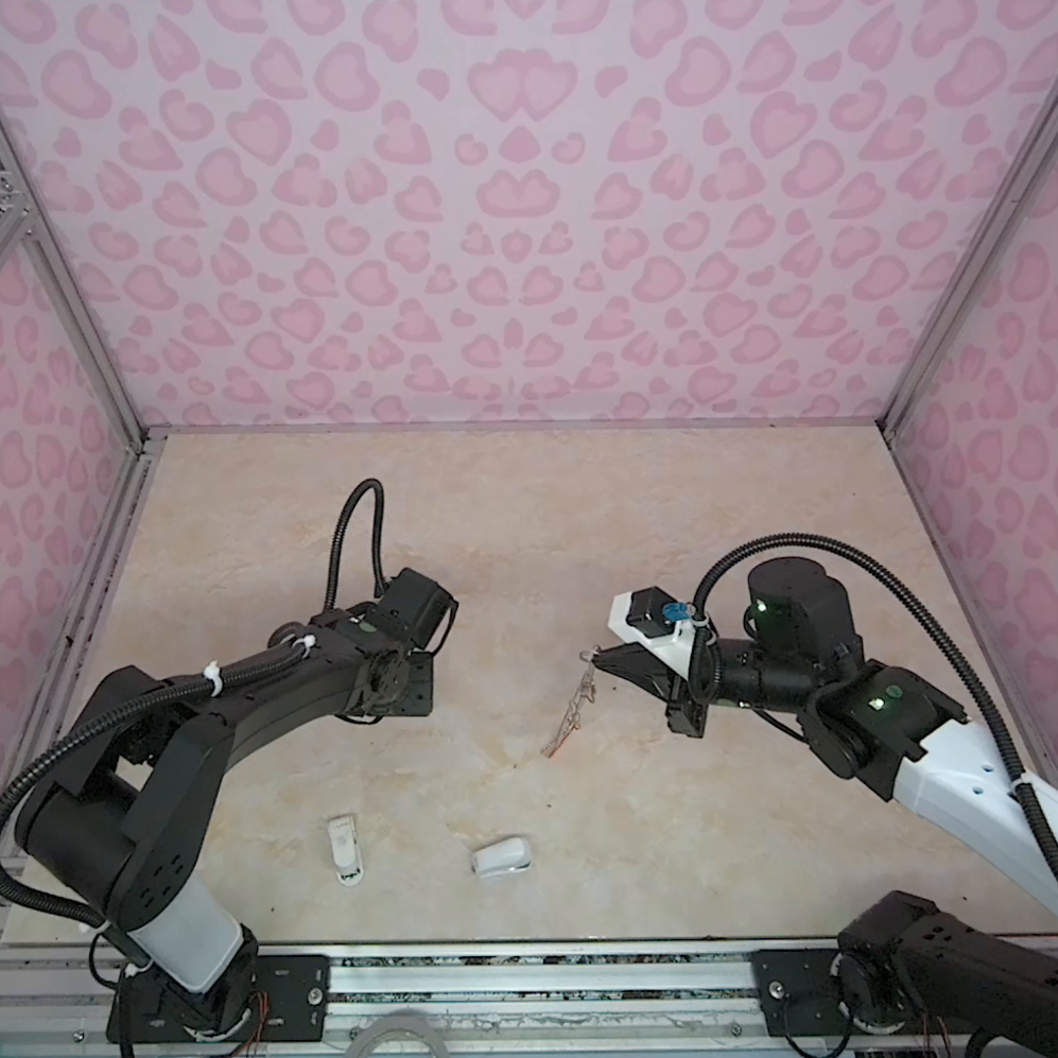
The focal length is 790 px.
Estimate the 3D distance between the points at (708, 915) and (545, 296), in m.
0.77
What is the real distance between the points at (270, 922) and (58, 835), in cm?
40.9
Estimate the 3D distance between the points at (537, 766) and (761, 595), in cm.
39.8
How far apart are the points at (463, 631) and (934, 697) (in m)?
0.56
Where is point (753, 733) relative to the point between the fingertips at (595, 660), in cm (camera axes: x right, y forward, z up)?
12.9, -5.3, -5.2
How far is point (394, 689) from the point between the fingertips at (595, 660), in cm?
18.9
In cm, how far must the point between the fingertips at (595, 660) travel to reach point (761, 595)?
19.1
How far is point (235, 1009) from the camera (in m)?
0.67
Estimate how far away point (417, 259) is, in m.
1.04
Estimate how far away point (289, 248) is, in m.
1.02
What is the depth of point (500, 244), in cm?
102.8
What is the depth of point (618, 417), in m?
1.25
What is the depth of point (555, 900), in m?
0.81
